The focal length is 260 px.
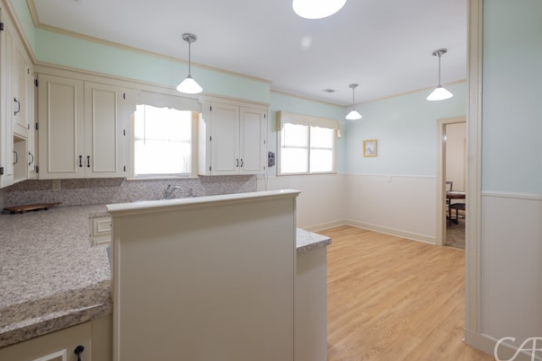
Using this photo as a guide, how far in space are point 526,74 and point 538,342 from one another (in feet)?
5.70

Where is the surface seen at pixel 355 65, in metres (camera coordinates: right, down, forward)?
(1.13, -1.54, 3.47)

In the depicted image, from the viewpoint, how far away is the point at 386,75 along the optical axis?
153 inches

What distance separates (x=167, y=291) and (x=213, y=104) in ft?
9.64

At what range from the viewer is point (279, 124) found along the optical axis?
4.63 m

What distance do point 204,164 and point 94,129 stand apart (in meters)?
1.26

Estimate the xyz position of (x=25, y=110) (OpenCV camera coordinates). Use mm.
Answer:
(-1991, -572, 2085)

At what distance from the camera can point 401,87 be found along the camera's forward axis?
445cm

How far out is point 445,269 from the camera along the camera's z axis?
3376mm

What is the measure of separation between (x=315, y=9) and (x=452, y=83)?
12.8ft

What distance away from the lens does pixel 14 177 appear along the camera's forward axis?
198 centimetres

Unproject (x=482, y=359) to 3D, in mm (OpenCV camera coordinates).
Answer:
(1494, 1269, 1838)

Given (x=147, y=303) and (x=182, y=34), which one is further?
(x=182, y=34)

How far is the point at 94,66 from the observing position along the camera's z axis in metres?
2.73

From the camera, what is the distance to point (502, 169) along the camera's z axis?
1823 mm

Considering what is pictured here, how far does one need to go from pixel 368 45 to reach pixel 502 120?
1.63m

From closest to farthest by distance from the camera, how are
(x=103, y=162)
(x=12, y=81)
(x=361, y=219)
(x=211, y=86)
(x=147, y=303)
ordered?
(x=147, y=303) < (x=12, y=81) < (x=103, y=162) < (x=211, y=86) < (x=361, y=219)

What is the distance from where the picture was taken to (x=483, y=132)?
1.90 m

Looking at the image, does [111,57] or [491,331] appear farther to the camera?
[111,57]

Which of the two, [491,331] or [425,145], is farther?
[425,145]

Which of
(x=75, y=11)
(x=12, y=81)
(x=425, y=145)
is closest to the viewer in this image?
(x=12, y=81)

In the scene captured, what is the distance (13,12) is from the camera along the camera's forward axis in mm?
1602

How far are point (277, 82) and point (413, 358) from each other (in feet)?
12.5
